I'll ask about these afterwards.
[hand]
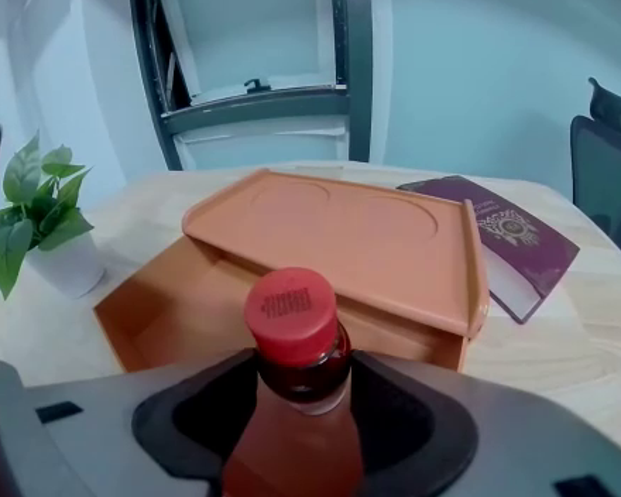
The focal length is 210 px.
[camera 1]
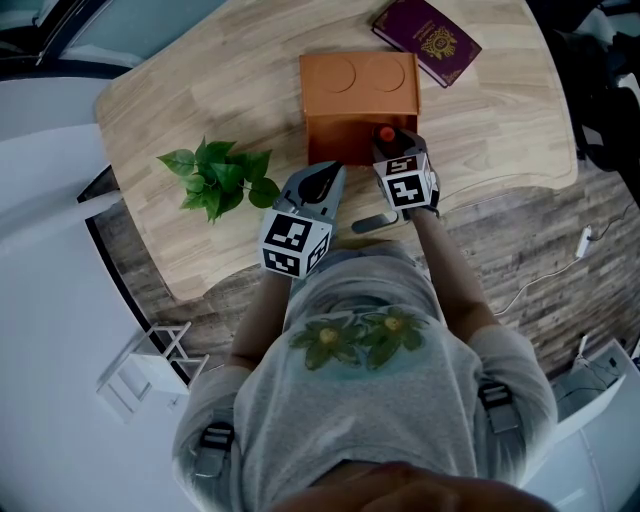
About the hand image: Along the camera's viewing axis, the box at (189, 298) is 7.8 inches out.
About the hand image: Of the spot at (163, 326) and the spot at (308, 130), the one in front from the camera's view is the spot at (163, 326).
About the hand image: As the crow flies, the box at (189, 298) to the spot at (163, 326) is 1.5 inches.
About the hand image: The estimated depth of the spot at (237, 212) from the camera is 8.1 inches.
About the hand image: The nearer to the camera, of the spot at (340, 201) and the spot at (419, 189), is the spot at (340, 201).
